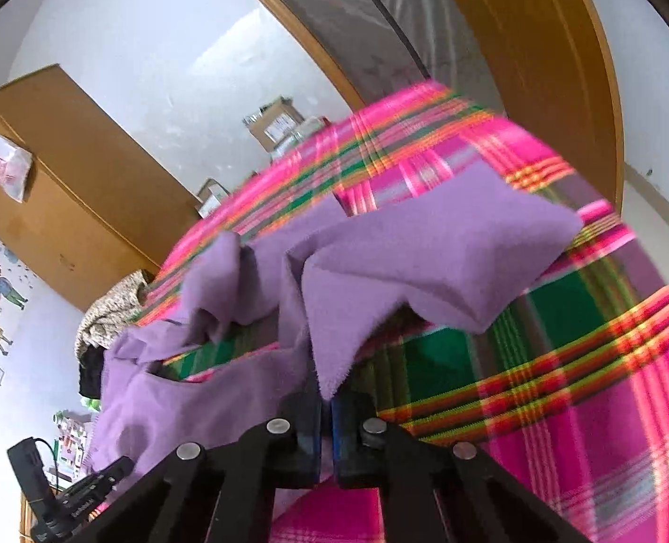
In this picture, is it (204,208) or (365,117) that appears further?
(204,208)

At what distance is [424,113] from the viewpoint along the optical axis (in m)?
0.350

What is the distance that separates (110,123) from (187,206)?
0.695 meters

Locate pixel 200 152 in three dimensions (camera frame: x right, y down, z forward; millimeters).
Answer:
(-682, -626, 1292)

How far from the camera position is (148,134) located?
45.90 inches

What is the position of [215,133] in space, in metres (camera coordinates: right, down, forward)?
(-0.579, -0.696, 1.227)

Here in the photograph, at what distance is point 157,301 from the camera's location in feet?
1.730

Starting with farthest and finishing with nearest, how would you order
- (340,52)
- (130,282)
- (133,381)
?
(340,52) > (130,282) > (133,381)

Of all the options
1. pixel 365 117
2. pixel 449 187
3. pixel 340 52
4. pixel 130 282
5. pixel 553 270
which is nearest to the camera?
pixel 553 270

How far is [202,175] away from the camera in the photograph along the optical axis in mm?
1388

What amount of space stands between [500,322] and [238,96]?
139.6cm

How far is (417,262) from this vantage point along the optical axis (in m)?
0.165

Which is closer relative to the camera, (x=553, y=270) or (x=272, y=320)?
(x=553, y=270)

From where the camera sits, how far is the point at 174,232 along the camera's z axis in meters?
1.237

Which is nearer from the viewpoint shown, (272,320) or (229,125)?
(272,320)

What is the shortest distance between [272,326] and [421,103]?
38.7cm

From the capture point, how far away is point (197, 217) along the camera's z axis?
142.6 centimetres

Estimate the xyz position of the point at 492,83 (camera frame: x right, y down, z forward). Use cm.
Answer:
(93.6, -113.4, 125.3)

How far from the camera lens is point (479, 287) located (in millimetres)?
144

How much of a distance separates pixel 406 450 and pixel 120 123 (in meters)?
1.766

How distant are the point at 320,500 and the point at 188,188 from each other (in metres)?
1.651

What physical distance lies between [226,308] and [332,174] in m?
0.229

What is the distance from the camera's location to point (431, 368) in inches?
5.69
